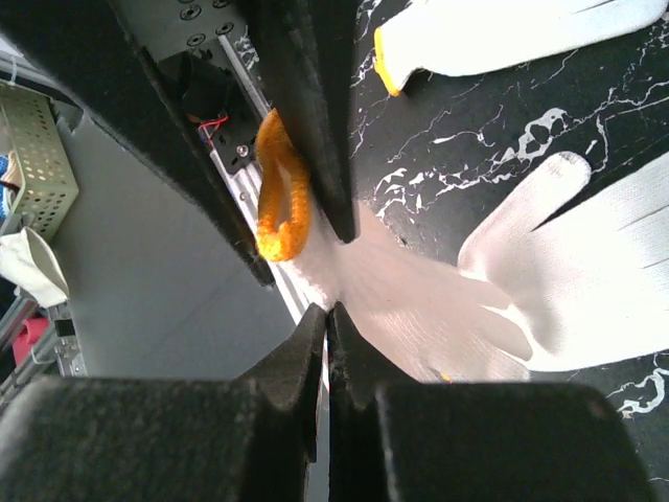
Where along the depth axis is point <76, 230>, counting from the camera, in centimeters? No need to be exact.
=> 69 centimeters.
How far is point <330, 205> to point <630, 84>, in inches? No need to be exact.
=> 11 inches.
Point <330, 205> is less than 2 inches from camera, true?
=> No.
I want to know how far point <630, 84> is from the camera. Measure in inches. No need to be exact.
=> 11 inches.
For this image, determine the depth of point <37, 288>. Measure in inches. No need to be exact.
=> 26 inches.
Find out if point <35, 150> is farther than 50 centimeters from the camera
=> Yes.
